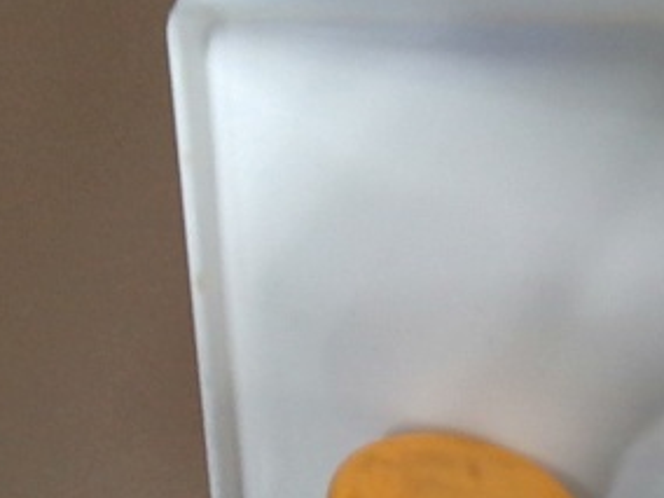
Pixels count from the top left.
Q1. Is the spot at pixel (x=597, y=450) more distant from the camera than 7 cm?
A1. Yes

